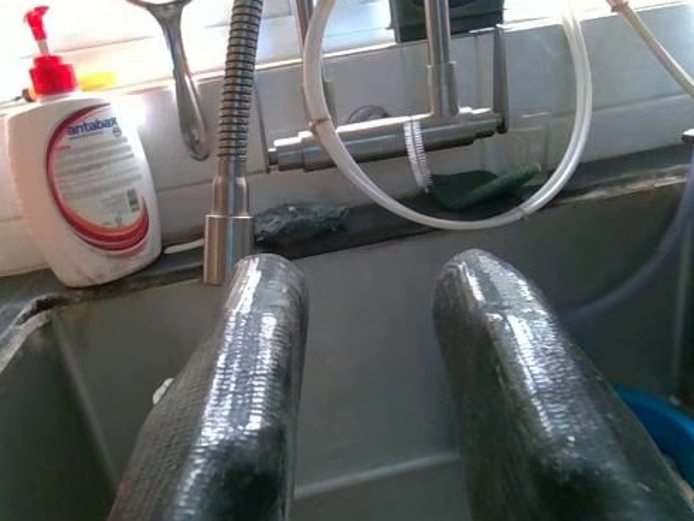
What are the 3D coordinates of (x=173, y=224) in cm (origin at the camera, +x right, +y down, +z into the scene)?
(-14.7, -3.1, 47.2)

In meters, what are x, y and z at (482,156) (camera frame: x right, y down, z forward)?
(0.114, -0.088, 0.475)

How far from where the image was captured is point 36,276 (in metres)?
0.449

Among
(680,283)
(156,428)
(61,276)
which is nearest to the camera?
(156,428)

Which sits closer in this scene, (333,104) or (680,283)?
(333,104)

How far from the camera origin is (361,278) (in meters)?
0.443

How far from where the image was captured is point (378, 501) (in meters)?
0.488

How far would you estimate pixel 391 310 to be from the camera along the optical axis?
459 millimetres

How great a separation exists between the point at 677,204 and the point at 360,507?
370mm

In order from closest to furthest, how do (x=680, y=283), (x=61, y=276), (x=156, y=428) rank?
(x=156, y=428) < (x=61, y=276) < (x=680, y=283)

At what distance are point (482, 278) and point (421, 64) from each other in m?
0.399

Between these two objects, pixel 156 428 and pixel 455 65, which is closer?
pixel 156 428

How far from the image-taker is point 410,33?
44.8cm

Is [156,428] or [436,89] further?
[436,89]

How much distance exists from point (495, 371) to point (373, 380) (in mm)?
417

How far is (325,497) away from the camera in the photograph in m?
0.499

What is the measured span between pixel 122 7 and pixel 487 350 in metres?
0.451

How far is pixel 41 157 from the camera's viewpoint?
376 mm

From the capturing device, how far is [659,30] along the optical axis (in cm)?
48.6

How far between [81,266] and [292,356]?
1.249ft

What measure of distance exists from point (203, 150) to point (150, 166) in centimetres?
4.5

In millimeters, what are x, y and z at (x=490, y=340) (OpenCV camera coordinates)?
(19, 10, 74)

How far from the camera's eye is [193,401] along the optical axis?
0.062 metres
